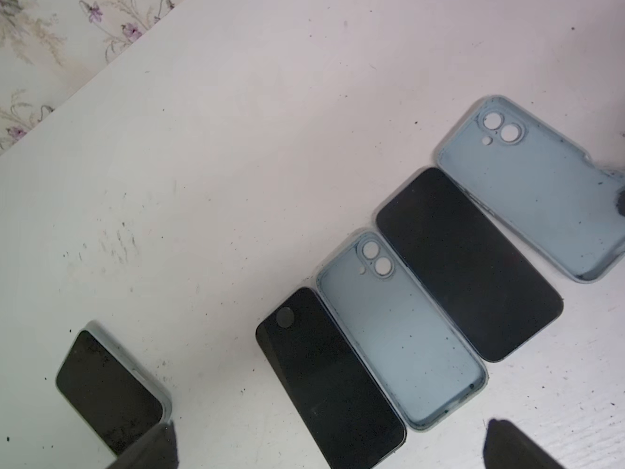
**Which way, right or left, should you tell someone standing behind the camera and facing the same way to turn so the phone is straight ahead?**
right

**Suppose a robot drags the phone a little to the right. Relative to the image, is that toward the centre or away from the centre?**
away from the centre

